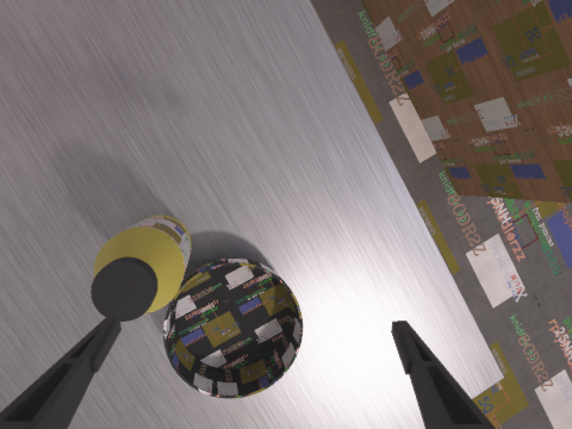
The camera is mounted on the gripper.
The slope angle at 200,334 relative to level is 0 degrees.
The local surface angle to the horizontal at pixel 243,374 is 82 degrees.
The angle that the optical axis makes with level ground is 80 degrees.
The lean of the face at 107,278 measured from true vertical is 90 degrees.
